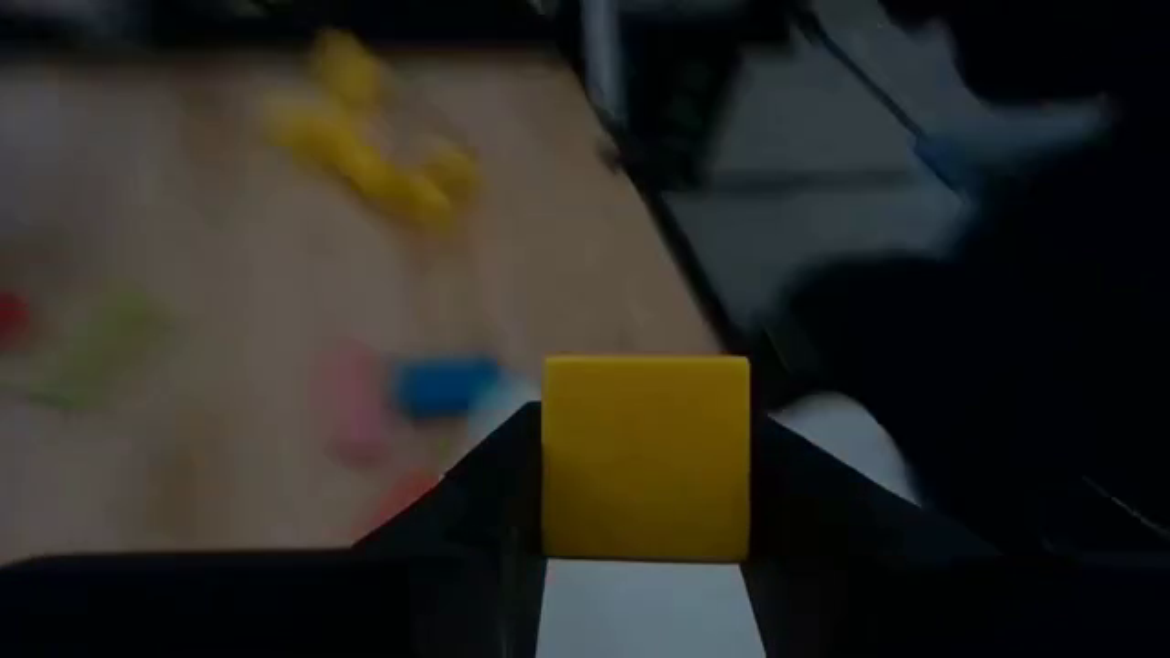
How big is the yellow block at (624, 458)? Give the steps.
Actual span ≈ 3.0 cm
Edges: (543, 458), (750, 458)
Apparent span = 750 - 543 = 207 px
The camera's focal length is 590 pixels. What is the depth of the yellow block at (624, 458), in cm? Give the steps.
Depth = focal length * actual span / apparent span = 590 * 3.0 / 207 = 8.6 cm
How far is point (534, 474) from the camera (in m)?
0.083
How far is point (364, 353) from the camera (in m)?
0.357
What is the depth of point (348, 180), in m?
0.444
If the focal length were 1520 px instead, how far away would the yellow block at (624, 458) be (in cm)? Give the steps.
Depth = focal length * actual span / apparent span = 1520 * 3.0 / 207 = 22.0 cm
